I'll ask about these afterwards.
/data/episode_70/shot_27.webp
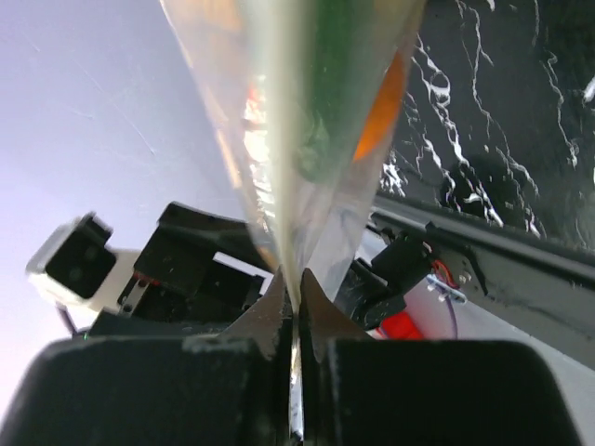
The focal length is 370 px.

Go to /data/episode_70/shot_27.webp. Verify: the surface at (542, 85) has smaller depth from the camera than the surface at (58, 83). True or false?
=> true
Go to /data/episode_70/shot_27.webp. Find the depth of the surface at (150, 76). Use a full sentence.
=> From the lens, the surface at (150, 76) is about 57.9 cm away.
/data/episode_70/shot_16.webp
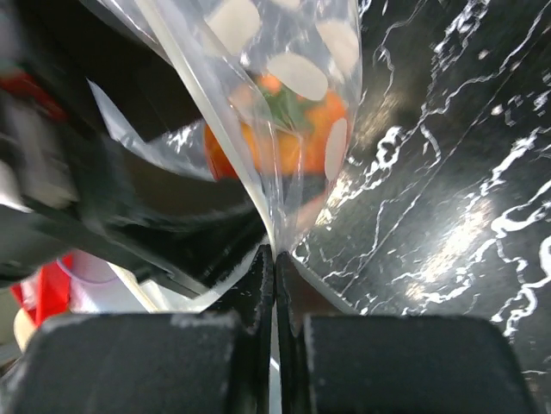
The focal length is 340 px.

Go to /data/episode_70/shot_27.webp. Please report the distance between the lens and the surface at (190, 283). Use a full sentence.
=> The surface at (190, 283) has a depth from the camera of 26.5 cm.
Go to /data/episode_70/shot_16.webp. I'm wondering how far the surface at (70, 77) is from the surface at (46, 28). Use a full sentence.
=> The Euclidean distance from the surface at (46, 28) to the surface at (70, 77) measures 1.9 cm.
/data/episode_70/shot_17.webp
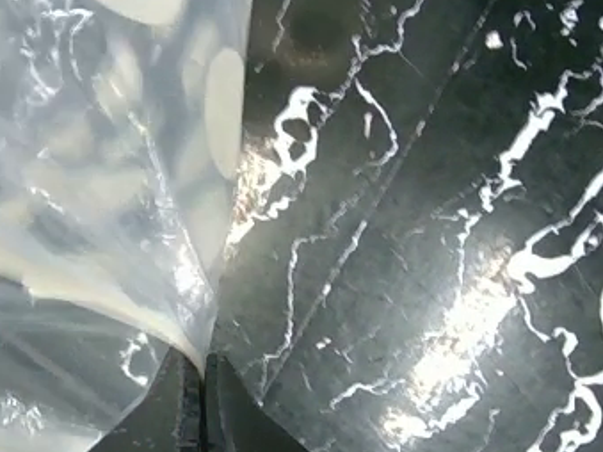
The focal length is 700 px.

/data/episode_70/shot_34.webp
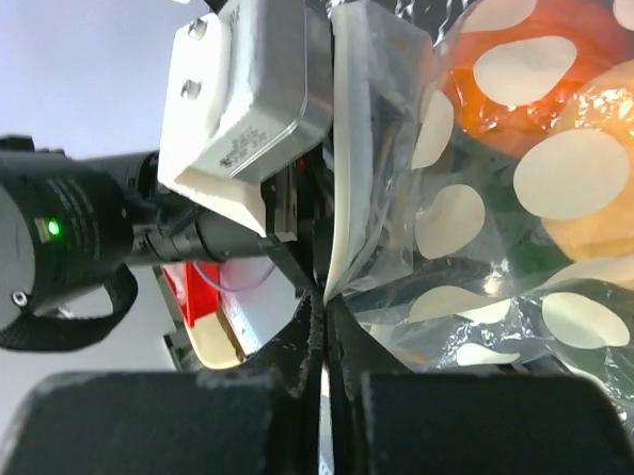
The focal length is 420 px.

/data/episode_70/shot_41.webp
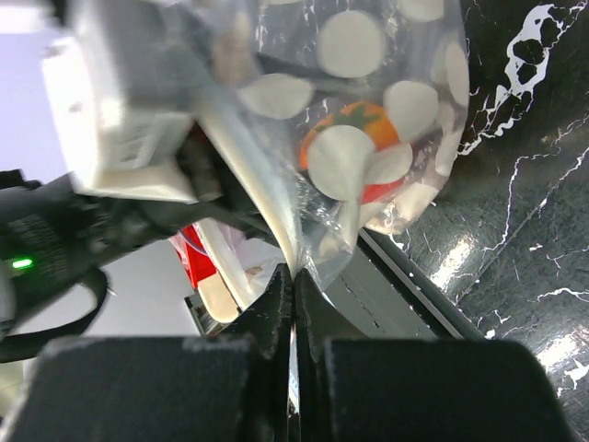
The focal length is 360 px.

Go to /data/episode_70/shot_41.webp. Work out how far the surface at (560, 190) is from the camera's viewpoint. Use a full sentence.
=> The range from the camera to the surface at (560, 190) is 19.5 cm.
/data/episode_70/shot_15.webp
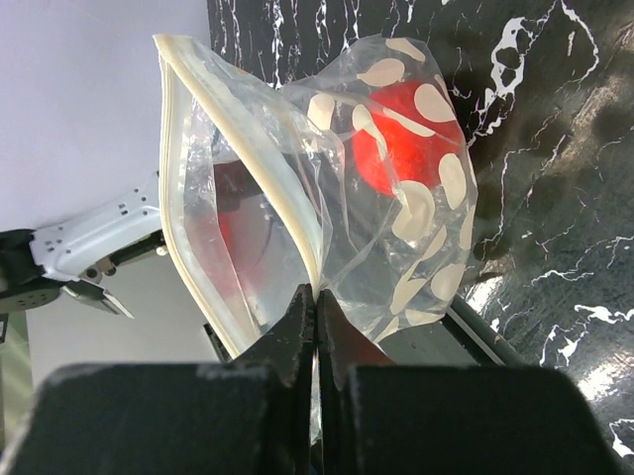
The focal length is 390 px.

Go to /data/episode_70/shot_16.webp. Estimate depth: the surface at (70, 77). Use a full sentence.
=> Looking through the camera, the surface at (70, 77) is about 11.9 cm away.
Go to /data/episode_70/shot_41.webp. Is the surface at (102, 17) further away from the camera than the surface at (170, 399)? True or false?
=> true
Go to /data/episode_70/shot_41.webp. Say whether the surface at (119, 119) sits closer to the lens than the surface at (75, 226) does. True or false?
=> true
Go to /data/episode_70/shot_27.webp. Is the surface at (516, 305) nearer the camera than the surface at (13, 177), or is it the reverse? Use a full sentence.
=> When the surface at (516, 305) and the surface at (13, 177) are compared by distance to the camera, the closer is the surface at (516, 305).
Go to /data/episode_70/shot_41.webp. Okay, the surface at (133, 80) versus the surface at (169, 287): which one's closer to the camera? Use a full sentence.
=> From the camera's viewpoint, the closer of the surface at (133, 80) and the surface at (169, 287) is the surface at (133, 80).
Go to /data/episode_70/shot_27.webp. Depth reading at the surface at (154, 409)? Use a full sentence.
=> The image puts the surface at (154, 409) at a depth of 3.1 cm.
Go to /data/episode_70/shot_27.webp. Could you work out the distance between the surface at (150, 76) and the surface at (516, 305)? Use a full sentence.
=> distance from the surface at (150, 76) to the surface at (516, 305) is roughly 60.3 cm
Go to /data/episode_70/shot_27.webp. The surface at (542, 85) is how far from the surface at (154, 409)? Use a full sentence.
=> The distance of the surface at (154, 409) from the surface at (542, 85) is about 24.3 cm.
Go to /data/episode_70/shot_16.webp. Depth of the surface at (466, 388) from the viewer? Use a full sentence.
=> Measured from the camera, the surface at (466, 388) is 3.0 cm away.
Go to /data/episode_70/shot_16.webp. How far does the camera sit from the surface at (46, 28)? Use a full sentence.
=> The surface at (46, 28) is at a depth of 11.9 cm.
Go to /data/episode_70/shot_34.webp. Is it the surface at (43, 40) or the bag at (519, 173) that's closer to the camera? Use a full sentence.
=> Between the surface at (43, 40) and the bag at (519, 173), the lens is nearest to the bag at (519, 173).
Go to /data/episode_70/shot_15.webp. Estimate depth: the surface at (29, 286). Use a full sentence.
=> The distance from the camera to the surface at (29, 286) comes out to 47.5 cm.
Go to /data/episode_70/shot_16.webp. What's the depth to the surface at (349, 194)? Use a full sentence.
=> The depth at the surface at (349, 194) is 38.1 cm.
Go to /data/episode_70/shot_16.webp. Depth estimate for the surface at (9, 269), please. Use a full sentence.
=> The surface at (9, 269) has a depth from the camera of 11.7 cm.
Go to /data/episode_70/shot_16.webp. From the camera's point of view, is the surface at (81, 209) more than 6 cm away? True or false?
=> true
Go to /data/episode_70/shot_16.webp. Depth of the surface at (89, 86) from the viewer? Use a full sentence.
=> The surface at (89, 86) is at a depth of 13.7 cm.
